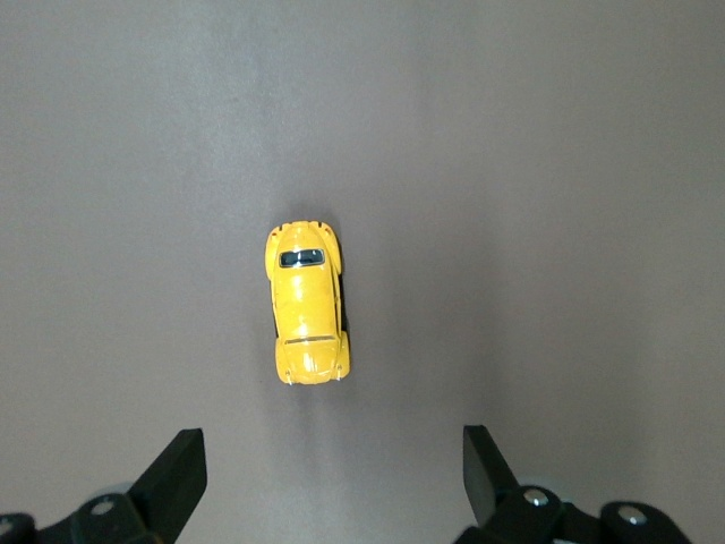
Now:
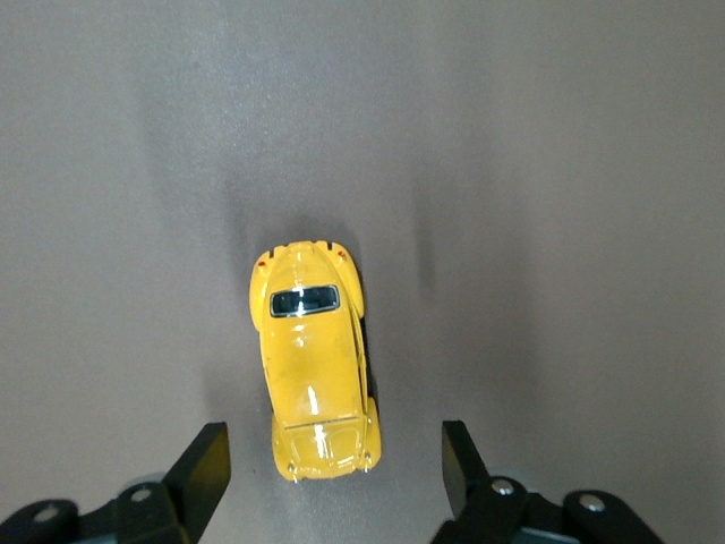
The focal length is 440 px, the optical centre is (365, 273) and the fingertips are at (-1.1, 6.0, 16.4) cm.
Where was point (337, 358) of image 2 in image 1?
[320, 296]
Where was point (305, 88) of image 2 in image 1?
[307, 118]
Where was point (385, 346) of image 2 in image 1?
[356, 296]
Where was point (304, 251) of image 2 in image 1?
[302, 227]
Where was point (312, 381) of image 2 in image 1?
[304, 311]
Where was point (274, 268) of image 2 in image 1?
[282, 237]
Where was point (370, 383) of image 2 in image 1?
[344, 319]
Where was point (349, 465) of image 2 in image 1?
[326, 376]
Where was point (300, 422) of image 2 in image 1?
[295, 338]
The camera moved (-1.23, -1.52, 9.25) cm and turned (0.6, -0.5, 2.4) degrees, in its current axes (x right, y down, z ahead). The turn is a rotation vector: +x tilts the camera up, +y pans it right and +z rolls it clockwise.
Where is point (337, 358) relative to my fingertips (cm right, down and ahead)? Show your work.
In image 1: (320, 296)
Lens distortion: small
Corrected for the turn = (320, 296) rotated by (-0.6, 0.5, -2.4) degrees = (325, 302)
Parallax in y = 302 − 358 = -56 px
Pixels from centre = 302 − 273 = 29 px
Depth = (focal length × move down − pixels from centre × move ahead) ÷ parallax = (440 × (-1.52) − 29 × 9.25) ÷ (-56) = (-668.8 − 268.25) ÷ (-56) = -937.05 ÷ (-56) = 16.7 cm
Right of the camera = (x − centre x) × depth ÷ focal length = (337 − 365) × 16.7 ÷ 440 = -1.1 cm
Down from the camera = (y − centre y) × depth ÷ focal length = (358 − 273) × 16.7 ÷ 440 = 3.2 cm
Offset = (right, down, depth) − fingertips = (-1.1, 3.2, 16.7) − (-1.1, 6.0, 16.4) = (0.0, -2.8, 0.3) cm
Would closing now pinch that exact spot? no
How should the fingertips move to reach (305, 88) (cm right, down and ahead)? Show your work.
In image 1: (307, 118)
Lens distortion: small
Corrected for the turn = (307, 118) rotated by (-0.6, 0.5, -2.4) degrees = (305, 126)
Parallax in y = 126 − 88 = 38 px
Pixels from centre = 126 − 273 = -147 px
Depth = (focal length × move down − pixels from centre × move ahead) ÷ parallax = (440 × (-1.52) − (-147) × 9.25) ÷ 38 = (-668.8 − (-1359.75)) ÷ 38 = 690.95 ÷ 38 = 18.2 cm
Right of the camera = (x − centre x) × depth ÷ focal length = (305 − 365) × 18.2 ÷ 440 = -2.5 cm
Down from the camera = (y − centre y) × depth ÷ focal length = (88 − 273) × 18.2 ÷ 440 = -7.7 cm
Offset = (right, down, depth) − fingertips = (-2.5, -7.7, 18.2) − (-1.1, 6.0, 16.4) = (-1.4, -13.7, 1.8) cm
Would closing now pinch that exact spot? no
